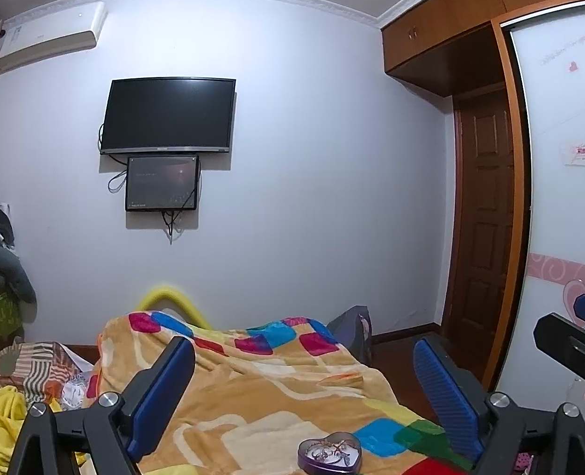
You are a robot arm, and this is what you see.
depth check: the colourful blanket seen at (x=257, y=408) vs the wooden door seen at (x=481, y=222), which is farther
the wooden door
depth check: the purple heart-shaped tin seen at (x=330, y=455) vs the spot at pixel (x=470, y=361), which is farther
the spot at pixel (x=470, y=361)
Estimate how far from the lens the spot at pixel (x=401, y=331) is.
205.9 cm
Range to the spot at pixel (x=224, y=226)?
155.3 cm
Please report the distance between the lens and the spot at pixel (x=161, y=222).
143.7 cm
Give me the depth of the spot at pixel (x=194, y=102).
135.5 cm
